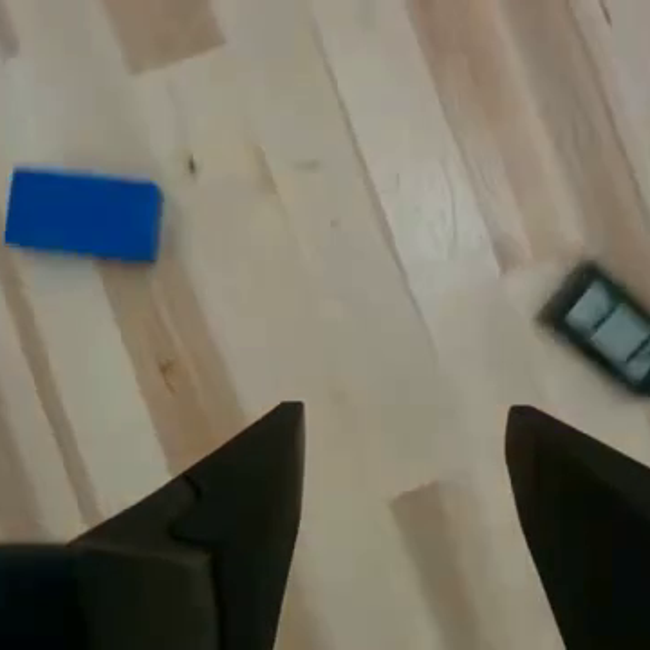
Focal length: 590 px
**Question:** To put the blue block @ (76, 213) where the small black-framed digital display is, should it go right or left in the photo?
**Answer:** right

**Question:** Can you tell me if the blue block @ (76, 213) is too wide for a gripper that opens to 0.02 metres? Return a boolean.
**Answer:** true

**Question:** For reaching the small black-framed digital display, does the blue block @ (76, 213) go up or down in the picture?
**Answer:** down

